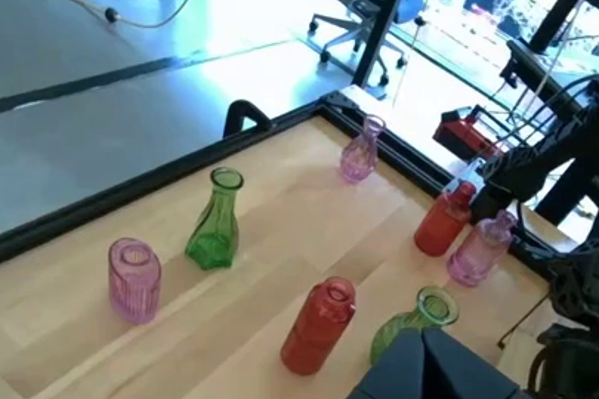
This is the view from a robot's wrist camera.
<question>Reading this photo right to left, which comes first, the red vase at (327,312) or the green vase at (435,312)?</question>
<answer>the green vase</answer>
<question>If this photo were flipped horizontally, left to right, would the red vase at (327,312) be on the right or left side of the pink vase at (133,259)?</question>
<answer>left</answer>
<question>If the image were rotated 180 degrees in its own plane, which side of the pink vase at (133,259) would the green vase at (435,312) be on, right or left?</question>
<answer>left</answer>
